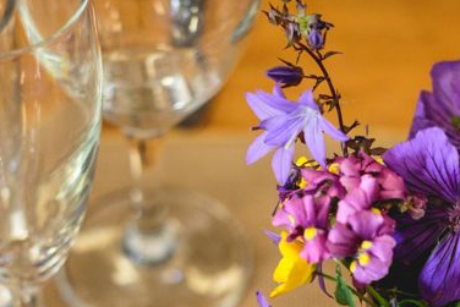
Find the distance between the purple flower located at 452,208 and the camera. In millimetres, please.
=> 498 millimetres
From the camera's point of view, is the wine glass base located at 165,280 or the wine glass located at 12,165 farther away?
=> the wine glass base
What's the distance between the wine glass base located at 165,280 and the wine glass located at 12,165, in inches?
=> 4.9 inches
